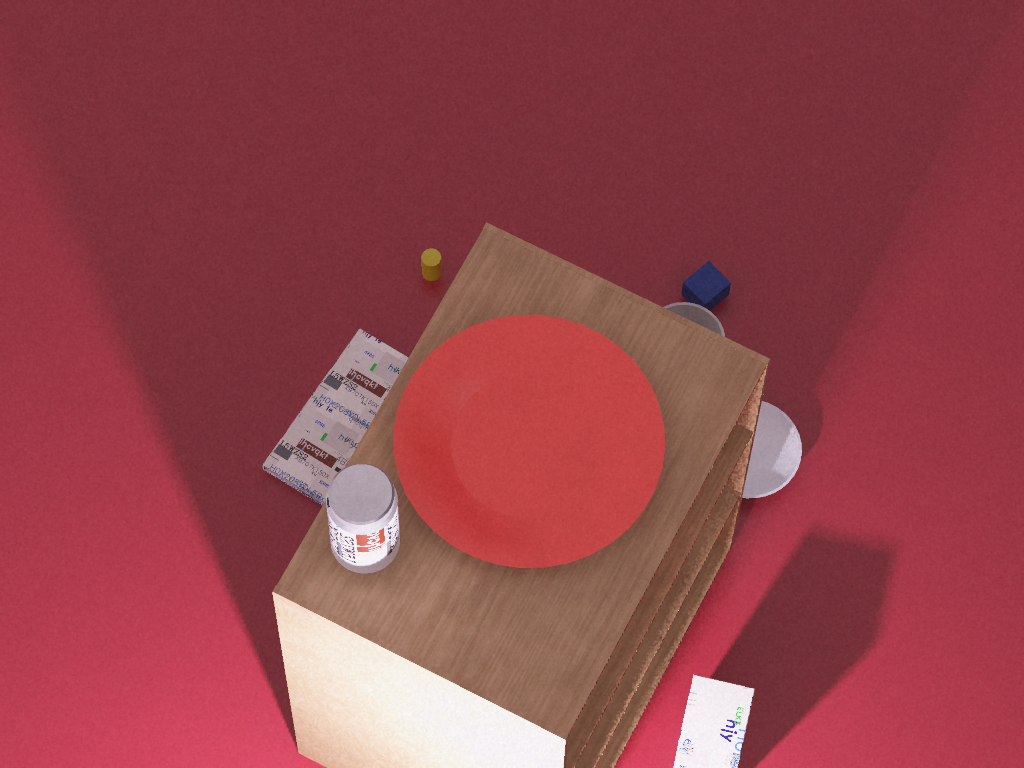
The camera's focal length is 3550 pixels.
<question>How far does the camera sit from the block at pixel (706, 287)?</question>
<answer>It's about 12.5 ft away.</answer>
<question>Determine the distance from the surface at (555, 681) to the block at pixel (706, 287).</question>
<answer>Around 2.6 ft.</answer>
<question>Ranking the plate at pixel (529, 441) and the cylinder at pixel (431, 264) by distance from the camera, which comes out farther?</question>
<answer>It's the cylinder.</answer>
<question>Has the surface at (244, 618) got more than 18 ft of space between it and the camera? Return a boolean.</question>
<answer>False</answer>
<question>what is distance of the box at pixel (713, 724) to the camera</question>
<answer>The box at pixel (713, 724) sits about 11.6 ft away.</answer>
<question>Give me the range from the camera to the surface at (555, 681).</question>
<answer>10.3 ft, roughly.</answer>
